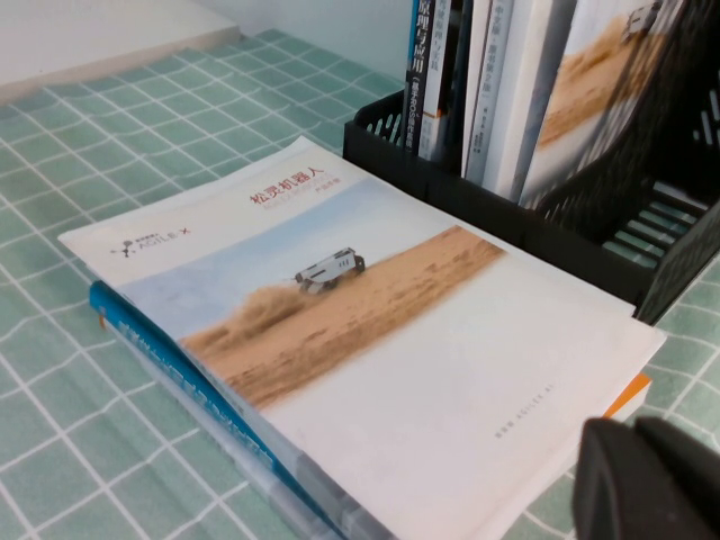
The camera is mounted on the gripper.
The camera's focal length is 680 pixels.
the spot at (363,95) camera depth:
801mm
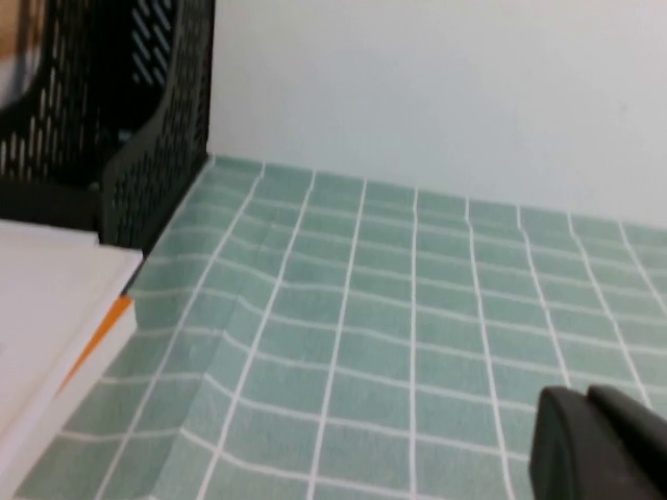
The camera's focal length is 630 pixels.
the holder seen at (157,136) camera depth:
408mm
